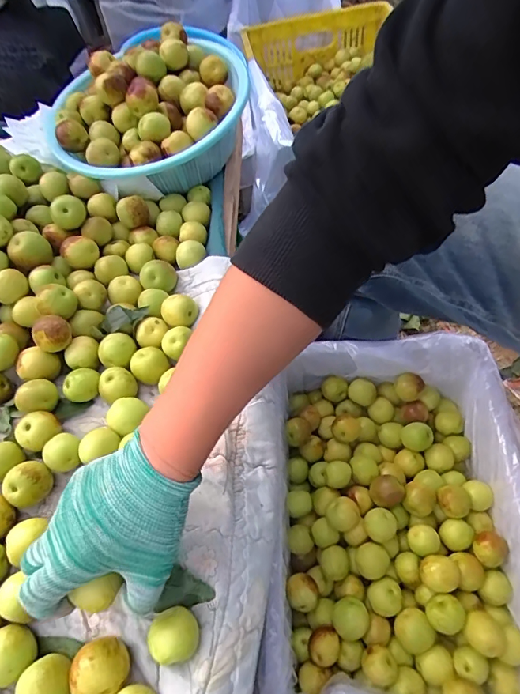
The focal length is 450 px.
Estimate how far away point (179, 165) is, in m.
0.550
